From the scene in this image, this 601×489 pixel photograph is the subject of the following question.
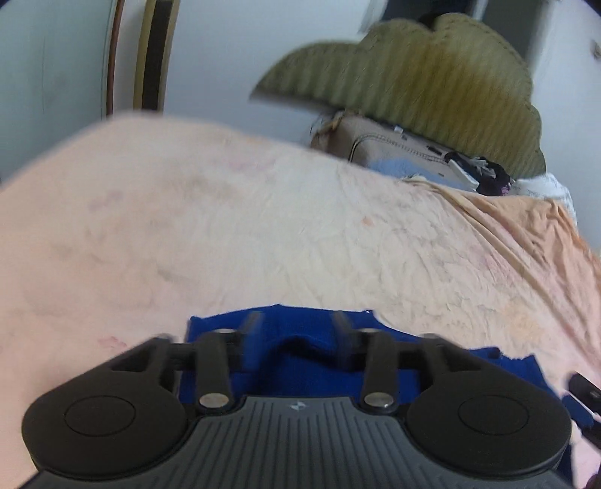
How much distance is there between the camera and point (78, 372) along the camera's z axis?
0.15m

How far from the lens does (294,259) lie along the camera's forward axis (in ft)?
1.01

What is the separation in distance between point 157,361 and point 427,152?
4.102 ft

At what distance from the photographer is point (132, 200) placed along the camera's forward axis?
1.001 ft

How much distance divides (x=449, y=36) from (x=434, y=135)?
56.2 cm

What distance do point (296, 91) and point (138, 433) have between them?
4.252 feet

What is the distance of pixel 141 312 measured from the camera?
208 mm

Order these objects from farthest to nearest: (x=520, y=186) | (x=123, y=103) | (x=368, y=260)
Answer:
(x=123, y=103)
(x=520, y=186)
(x=368, y=260)

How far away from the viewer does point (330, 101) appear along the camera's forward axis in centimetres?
115.0

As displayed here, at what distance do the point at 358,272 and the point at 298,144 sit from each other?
1.13 metres

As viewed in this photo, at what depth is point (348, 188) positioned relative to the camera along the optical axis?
0.47 meters

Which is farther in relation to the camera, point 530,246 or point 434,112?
point 434,112

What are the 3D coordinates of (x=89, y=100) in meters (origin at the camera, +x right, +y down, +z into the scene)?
(-0.919, -0.660, 0.856)

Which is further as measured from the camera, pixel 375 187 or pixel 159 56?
pixel 159 56

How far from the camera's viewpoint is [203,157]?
1.403 feet

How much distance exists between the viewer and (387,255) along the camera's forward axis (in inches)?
14.05

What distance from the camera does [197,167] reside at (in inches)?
15.72

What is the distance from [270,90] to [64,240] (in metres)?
1.12

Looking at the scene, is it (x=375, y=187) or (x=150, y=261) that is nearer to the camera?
(x=150, y=261)

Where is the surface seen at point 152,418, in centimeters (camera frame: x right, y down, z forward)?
(-3.3, 3.9, 5.0)

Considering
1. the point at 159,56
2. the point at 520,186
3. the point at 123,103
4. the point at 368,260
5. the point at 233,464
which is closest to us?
the point at 233,464

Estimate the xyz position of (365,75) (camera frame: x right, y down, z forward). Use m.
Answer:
(0.307, -0.786, 1.070)

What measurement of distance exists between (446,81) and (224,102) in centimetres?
109.3
